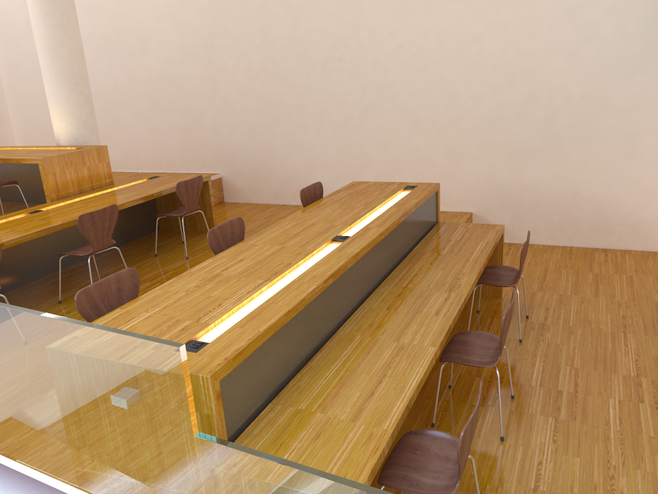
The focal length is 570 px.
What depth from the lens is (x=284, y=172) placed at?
22.5 feet

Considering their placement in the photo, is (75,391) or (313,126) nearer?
(75,391)

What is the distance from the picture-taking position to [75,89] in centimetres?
567

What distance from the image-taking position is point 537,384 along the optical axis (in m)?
3.38

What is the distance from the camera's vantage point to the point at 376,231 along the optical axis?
11.2 feet

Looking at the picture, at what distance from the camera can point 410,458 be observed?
227 centimetres

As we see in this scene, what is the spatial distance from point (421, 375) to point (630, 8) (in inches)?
168

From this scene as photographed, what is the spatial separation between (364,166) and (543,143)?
1.90 metres

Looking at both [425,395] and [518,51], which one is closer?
[425,395]

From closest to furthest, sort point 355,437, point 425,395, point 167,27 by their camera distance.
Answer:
point 355,437, point 425,395, point 167,27

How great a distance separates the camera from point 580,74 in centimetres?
524

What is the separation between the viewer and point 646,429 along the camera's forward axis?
2923 mm

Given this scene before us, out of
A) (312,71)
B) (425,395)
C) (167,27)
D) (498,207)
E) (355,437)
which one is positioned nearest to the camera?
(355,437)

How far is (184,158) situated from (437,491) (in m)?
6.13

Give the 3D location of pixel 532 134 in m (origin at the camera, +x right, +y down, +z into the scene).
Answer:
(1.99, -1.10, 5.57)

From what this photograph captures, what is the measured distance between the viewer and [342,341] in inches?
109

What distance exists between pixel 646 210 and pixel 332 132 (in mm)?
3276

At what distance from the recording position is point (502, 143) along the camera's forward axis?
5712mm

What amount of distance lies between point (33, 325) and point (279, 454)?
1.03 meters

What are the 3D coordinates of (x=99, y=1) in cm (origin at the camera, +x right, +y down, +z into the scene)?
(-289, -310, 720)

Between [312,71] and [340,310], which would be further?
[312,71]

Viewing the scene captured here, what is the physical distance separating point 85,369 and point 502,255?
336cm

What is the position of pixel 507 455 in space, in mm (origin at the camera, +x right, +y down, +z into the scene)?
(880, 1023, 2803)
